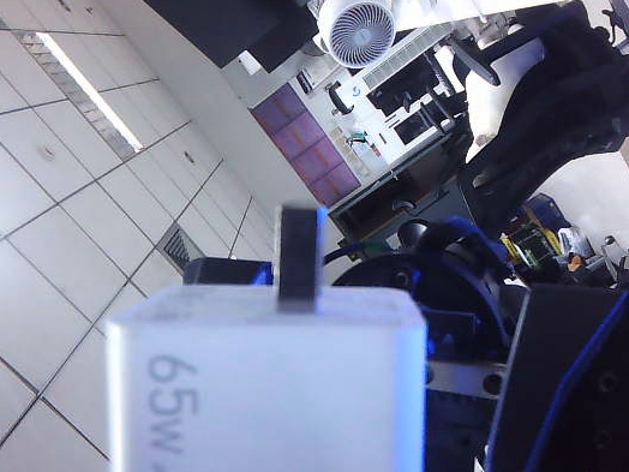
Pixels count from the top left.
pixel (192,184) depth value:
4.78m
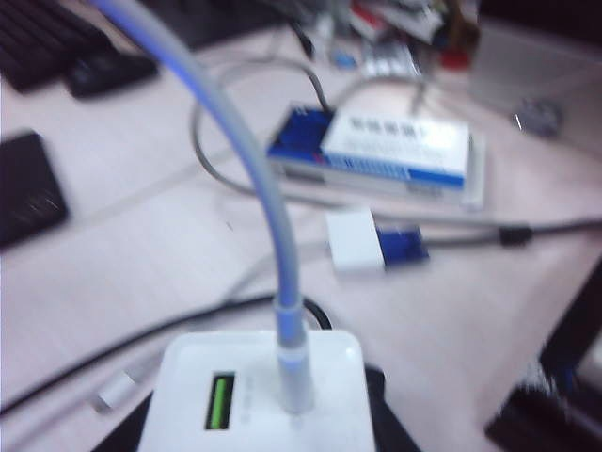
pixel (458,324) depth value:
0.31m
